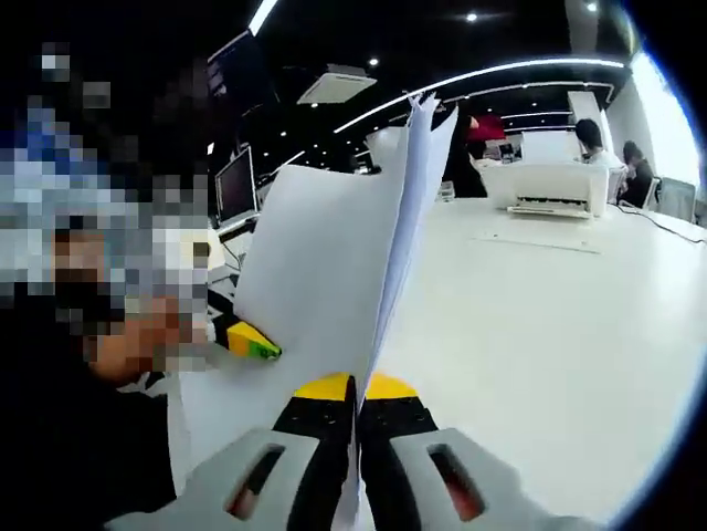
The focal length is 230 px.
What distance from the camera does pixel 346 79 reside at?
236.0 cm

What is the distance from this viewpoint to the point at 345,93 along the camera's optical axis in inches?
110.62

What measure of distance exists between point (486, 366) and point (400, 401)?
0.366ft

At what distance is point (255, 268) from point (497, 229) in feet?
1.627

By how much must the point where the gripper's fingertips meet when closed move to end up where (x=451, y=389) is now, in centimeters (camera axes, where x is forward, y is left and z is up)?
(1.4, -5.9, -3.2)

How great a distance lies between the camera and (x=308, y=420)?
0.064m

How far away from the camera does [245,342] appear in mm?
177

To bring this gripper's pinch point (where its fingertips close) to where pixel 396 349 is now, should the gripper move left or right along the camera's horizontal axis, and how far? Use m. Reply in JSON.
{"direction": "right", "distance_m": 0.027}

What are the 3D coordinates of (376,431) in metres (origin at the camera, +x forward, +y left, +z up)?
(0.061, -0.007, -0.052)

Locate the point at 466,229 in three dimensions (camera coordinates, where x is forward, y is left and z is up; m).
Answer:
(0.505, -0.268, 0.095)

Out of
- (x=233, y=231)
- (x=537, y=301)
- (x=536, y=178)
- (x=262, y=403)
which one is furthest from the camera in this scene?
(x=233, y=231)

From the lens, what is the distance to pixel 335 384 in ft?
0.308

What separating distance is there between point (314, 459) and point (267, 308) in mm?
158

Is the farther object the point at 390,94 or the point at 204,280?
the point at 390,94

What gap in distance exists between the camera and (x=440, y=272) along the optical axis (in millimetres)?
331

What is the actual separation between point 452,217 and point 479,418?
62.9 centimetres

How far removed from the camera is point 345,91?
8.988ft

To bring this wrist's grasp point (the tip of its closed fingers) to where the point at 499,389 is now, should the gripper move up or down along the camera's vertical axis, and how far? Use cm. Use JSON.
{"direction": "down", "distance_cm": 3.0}

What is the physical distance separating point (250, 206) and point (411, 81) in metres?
4.230

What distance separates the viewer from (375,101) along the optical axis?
12.577 feet

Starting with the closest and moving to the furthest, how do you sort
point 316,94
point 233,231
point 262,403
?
point 262,403, point 233,231, point 316,94

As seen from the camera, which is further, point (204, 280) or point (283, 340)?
point (204, 280)

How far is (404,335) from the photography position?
8.57 inches

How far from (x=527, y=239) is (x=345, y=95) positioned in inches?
146.17

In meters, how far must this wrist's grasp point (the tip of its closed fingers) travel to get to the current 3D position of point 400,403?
0.049

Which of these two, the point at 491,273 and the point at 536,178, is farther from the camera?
the point at 536,178

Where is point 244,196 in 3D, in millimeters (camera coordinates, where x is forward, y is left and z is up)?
(721, 383, 255)
